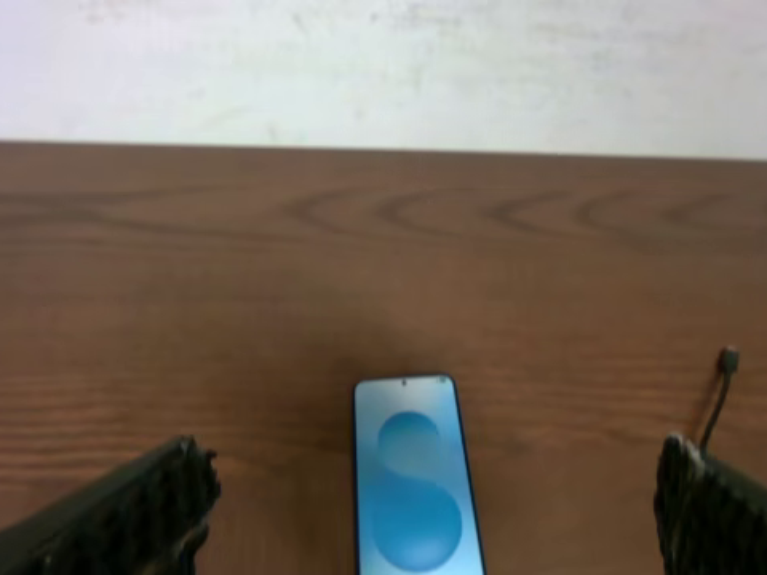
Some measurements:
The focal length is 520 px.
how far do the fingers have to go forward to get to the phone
0.175 metres

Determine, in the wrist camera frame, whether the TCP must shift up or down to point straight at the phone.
Down

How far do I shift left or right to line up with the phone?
Left by 0.017 metres

